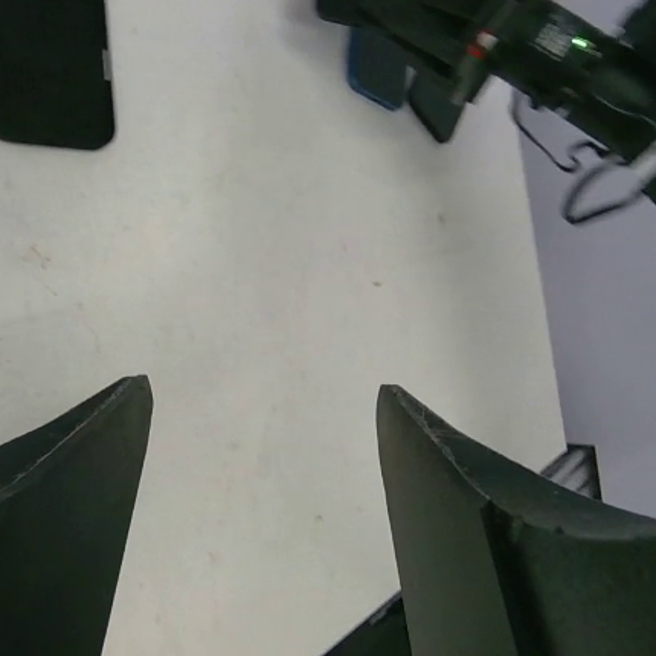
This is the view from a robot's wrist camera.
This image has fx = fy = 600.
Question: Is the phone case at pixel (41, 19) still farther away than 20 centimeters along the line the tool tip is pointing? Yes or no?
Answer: yes

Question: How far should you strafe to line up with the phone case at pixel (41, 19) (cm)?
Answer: 14 centimeters left

